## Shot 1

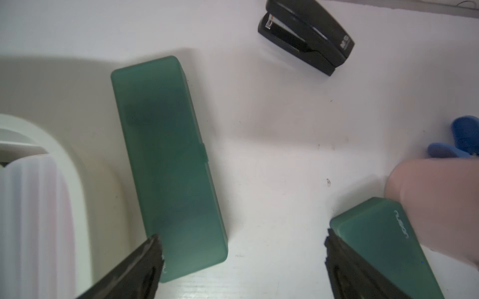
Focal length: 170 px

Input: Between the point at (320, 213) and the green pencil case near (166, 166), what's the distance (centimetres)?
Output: 17.1cm.
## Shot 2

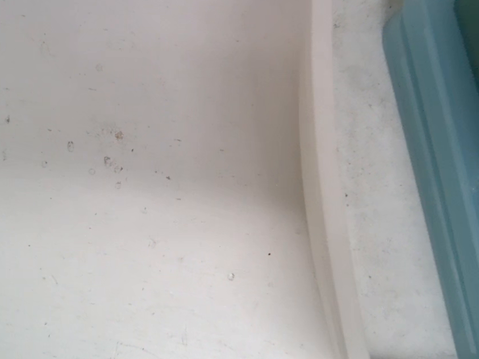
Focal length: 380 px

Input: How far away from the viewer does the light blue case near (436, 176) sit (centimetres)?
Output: 21.8cm.
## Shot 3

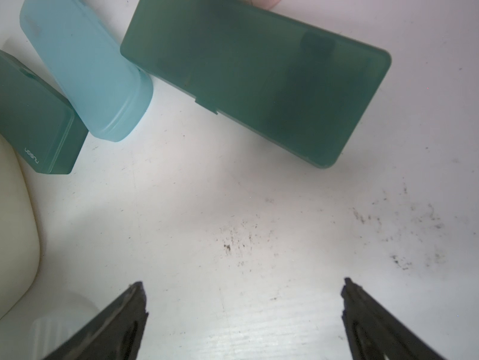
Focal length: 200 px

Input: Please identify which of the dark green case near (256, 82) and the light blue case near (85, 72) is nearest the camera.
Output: The dark green case.
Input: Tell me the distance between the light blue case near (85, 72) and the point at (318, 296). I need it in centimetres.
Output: 27.3cm.
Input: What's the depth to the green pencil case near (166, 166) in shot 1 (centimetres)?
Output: 16.3cm.
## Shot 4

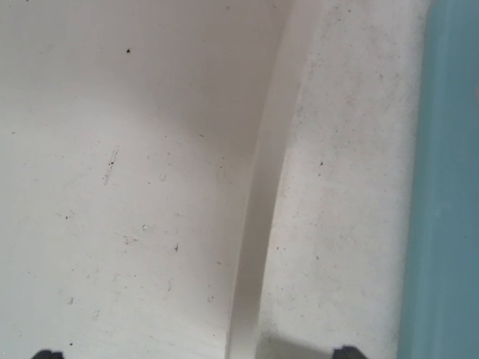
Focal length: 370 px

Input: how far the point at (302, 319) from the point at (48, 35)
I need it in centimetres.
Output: 19.0cm.
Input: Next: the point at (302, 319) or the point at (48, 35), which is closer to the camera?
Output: The point at (48, 35).
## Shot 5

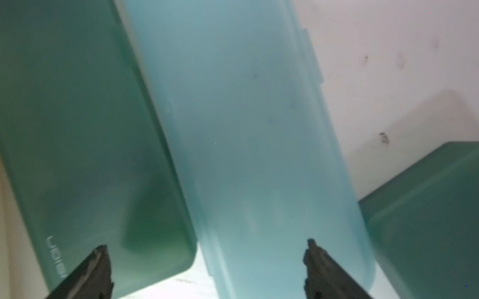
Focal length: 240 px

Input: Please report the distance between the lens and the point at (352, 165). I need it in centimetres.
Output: 13.8cm.
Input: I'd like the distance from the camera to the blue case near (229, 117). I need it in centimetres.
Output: 11.3cm.
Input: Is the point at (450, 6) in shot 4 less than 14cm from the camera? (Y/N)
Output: N.
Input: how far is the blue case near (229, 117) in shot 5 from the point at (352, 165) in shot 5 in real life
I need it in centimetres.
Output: 7.0cm.
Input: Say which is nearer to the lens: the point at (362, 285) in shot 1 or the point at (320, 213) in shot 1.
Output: The point at (362, 285) in shot 1.
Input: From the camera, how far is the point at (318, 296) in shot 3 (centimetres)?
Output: 13.7cm.
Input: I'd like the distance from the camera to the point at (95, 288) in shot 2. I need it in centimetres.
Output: 20.2cm.
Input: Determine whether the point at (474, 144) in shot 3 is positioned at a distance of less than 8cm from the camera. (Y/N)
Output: N.
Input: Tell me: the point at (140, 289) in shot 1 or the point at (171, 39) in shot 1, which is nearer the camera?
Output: The point at (140, 289) in shot 1.
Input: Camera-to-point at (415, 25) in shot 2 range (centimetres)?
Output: 21.0cm.
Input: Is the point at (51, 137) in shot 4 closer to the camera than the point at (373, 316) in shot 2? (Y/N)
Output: Y.
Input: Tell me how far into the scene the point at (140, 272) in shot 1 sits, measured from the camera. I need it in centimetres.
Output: 8.1cm.
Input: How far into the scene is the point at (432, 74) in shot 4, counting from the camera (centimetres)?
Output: 19.1cm.
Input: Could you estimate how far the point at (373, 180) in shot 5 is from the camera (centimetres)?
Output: 14.0cm.
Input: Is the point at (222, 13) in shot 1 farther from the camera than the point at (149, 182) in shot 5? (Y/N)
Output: Y.
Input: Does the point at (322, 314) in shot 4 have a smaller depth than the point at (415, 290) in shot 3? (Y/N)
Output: N.
